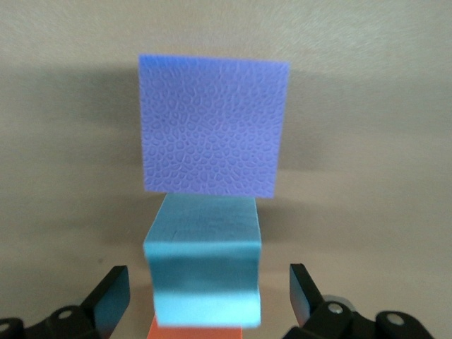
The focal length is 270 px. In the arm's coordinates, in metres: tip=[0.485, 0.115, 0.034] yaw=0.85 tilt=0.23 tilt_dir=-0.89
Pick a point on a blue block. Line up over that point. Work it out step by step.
Blue block: pixel (205, 265)
Where the gripper would land: (209, 270)
Offset right in the image ≈ 0.001 m
Offset up in the image ≈ 0.021 m
Image right, in the arm's axes = (cos(yaw), sin(yaw)) = (cos(0.85), sin(0.85)) = (0.660, 0.751)
Image up, in the arm's axes = (-sin(yaw), cos(yaw)) = (-0.751, 0.660)
Move = offset right × image right + offset up × image up = 0.001 × (0.660, 0.751) + 0.021 × (-0.751, 0.660) = (-0.015, 0.015) m
Target = tip + move = (0.485, 0.115) + (-0.015, 0.015) = (0.470, 0.130) m
Length of the move = √((-0.015)² + 0.015²) = 0.021 m
Lined up already (within 0.02 m)? 0.021 ≥ 0.02, so no
